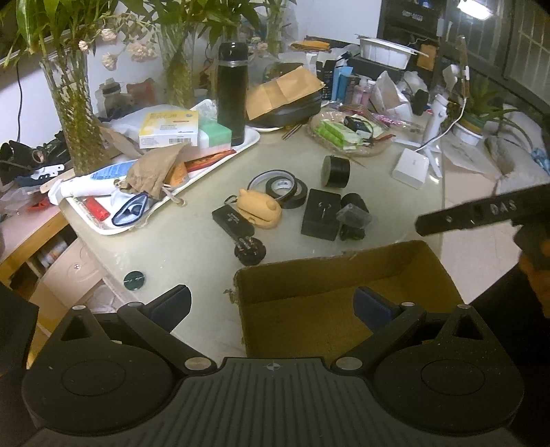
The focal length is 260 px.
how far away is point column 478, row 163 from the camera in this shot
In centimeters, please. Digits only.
108.1
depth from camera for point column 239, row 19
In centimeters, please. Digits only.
54.1
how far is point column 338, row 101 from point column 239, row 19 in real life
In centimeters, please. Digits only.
45.0
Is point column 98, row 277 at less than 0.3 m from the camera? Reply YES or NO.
NO
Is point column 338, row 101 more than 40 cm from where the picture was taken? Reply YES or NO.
YES
